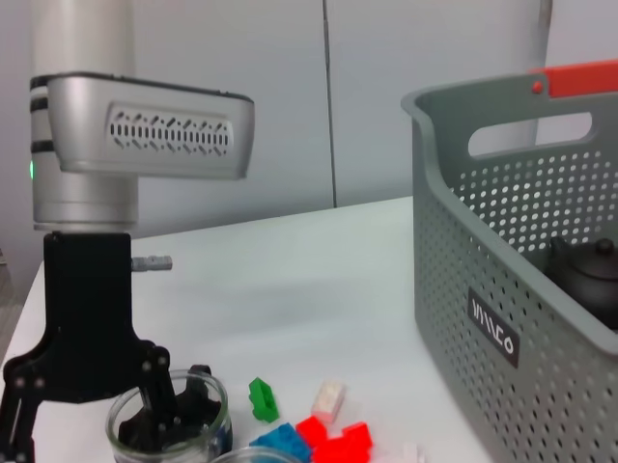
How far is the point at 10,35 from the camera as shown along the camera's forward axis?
1.903ft

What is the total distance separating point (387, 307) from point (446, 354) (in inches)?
4.68

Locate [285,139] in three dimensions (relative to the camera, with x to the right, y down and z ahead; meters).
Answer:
(-0.035, -0.112, 0.688)

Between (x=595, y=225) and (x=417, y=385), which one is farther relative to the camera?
(x=595, y=225)

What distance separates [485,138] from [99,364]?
57.1 centimetres

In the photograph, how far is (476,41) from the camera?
0.677 meters

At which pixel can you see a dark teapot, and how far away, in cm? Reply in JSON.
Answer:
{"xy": [589, 275], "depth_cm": 46.6}

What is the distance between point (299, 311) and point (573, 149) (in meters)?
0.274

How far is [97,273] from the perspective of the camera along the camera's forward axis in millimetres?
315

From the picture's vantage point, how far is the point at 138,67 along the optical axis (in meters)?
0.619

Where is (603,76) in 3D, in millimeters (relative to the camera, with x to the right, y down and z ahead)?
(231, -127, 474)

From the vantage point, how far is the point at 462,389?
1.301 feet

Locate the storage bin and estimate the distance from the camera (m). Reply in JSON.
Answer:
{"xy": [502, 290], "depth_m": 0.317}

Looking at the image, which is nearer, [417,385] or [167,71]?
[417,385]

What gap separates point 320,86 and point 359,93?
1.90 inches

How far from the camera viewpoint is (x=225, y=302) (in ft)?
1.832

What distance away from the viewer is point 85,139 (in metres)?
0.290

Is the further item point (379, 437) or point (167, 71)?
point (167, 71)

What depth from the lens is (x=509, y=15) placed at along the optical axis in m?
0.669
